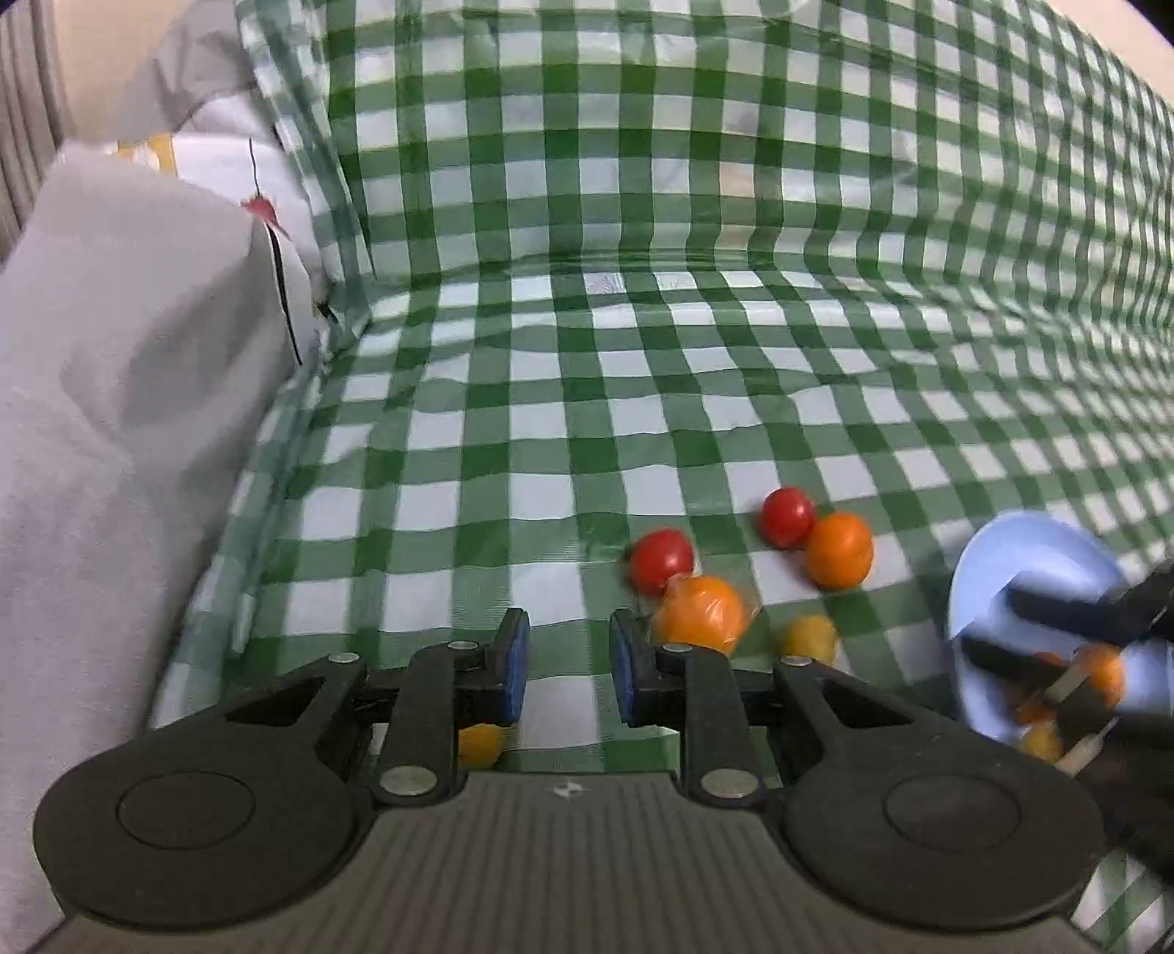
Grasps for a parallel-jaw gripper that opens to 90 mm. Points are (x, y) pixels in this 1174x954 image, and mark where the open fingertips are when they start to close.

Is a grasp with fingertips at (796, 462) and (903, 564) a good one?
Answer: No

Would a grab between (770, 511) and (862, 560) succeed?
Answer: No

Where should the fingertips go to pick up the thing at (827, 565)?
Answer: [[749, 506], [872, 586]]

